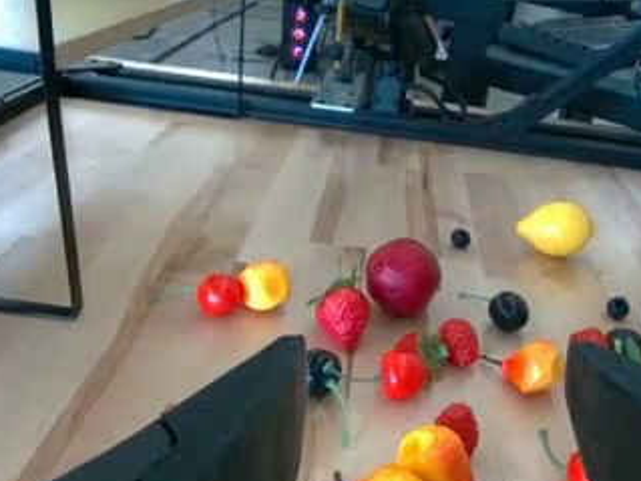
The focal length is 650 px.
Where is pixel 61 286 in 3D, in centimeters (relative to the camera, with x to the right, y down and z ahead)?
(-16.0, 2.9, 41.9)

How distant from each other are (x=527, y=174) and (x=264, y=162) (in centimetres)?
27.0

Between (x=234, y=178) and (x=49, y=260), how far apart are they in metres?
0.185

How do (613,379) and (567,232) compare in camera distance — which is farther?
(567,232)

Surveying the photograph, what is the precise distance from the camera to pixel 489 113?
787 millimetres

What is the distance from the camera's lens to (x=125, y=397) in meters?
0.337

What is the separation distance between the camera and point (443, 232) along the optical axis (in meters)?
0.536

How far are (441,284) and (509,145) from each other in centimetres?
32.0

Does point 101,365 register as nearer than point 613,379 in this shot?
No

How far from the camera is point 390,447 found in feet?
1.061

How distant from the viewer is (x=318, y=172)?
0.612 m

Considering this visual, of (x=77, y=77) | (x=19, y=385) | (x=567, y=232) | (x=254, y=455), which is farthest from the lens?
(x=77, y=77)

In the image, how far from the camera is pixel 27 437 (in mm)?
311

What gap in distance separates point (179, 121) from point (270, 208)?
0.659 feet

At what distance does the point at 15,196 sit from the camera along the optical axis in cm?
51.7

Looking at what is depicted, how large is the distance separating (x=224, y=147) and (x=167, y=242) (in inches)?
7.21

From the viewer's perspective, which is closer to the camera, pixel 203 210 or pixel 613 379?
pixel 613 379

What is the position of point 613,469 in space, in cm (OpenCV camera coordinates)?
(4.0, 3.2, 8.5)

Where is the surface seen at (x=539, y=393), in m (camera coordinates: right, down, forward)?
(0.128, 0.089, 0.369)

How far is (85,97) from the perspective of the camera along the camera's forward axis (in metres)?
0.733

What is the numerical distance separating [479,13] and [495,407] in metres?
0.655

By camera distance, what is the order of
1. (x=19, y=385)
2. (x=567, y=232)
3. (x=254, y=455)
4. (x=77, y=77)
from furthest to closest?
1. (x=77, y=77)
2. (x=567, y=232)
3. (x=19, y=385)
4. (x=254, y=455)

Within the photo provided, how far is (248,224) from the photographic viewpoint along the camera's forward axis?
1.684ft
